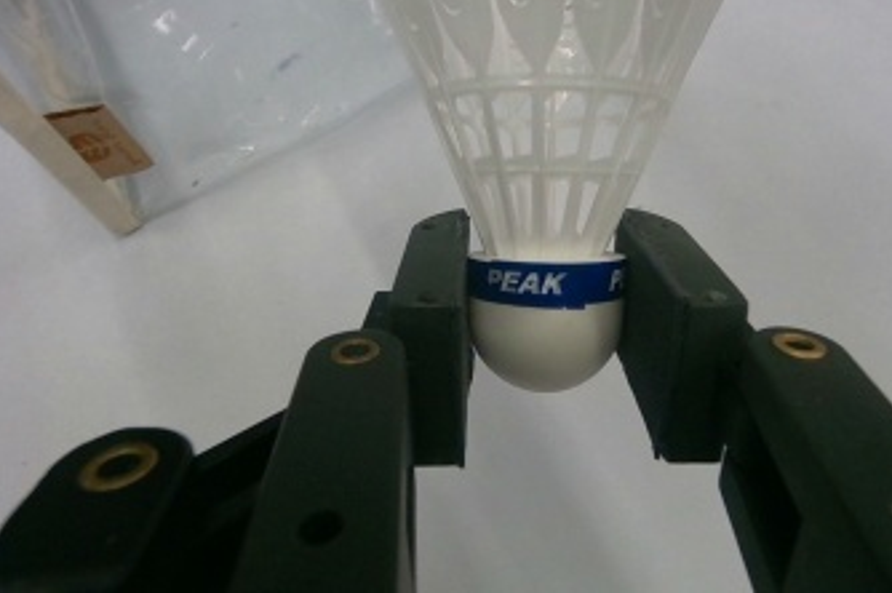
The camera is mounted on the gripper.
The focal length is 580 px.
Suppose a depth sensor read the small brown label at pixel <92, 129> as exactly as far away as the white plastic shuttlecock at pixel <551, 38>, and the reading for the white plastic shuttlecock at pixel <551, 38> was accurate. Was the reading for the small brown label at pixel <92, 129> too high or too low?

too low

Moving at the same steady speed straight from the camera, which could the gripper reach first, the small brown label at pixel <92, 129> or the white plastic shuttlecock at pixel <551, 38>?

the white plastic shuttlecock

A vertical partition drawn in the image halfway between the small brown label at pixel <92, 129> and the white plastic shuttlecock at pixel <551, 38> splits the picture in two. Which part holds the white plastic shuttlecock at pixel <551, 38>: left or right?

right

Which side of the white plastic shuttlecock at pixel <551, 38>, right or left from the camera's view, can a gripper come in from sideways with no risk of bumping the small brown label at pixel <92, 129>?

right

